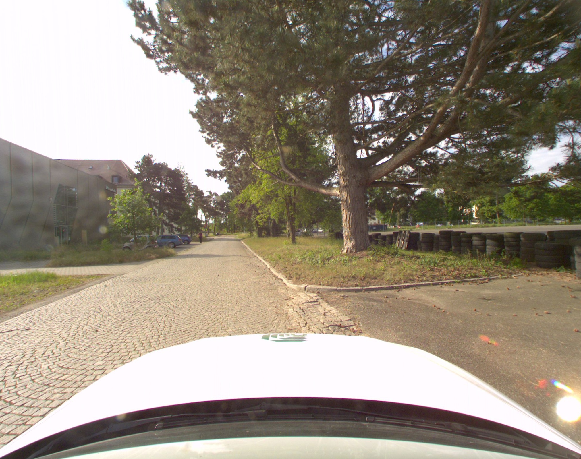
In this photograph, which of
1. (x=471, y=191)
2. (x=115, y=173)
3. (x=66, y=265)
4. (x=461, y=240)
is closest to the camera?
(x=471, y=191)

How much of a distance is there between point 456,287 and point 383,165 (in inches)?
200

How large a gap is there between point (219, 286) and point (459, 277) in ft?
20.8

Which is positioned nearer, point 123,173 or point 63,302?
point 63,302

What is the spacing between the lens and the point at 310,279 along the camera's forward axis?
290 inches

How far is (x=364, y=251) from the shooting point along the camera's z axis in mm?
10039

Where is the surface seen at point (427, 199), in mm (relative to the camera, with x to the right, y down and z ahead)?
(7154, -1572, 14889)

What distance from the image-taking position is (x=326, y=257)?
34.0 feet

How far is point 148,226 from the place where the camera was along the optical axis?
19.9m

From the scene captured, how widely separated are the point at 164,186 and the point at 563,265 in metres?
61.5

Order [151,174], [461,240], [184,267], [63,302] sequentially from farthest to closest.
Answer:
[151,174] → [461,240] → [184,267] → [63,302]

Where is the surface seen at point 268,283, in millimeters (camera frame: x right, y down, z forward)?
(-635, 1518, 7877)

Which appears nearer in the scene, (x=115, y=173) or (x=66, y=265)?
(x=66, y=265)

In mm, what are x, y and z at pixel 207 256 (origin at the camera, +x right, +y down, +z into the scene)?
(-5385, 1710, 17654)

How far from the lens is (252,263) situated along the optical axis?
1280 cm

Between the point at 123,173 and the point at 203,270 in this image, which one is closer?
the point at 203,270

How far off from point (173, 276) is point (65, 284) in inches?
130

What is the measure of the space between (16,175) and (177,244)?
50.6ft

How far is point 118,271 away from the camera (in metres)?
11.8

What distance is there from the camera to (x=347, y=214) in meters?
10.5

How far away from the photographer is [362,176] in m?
10.4

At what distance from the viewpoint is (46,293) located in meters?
7.71

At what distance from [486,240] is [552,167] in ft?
12.1
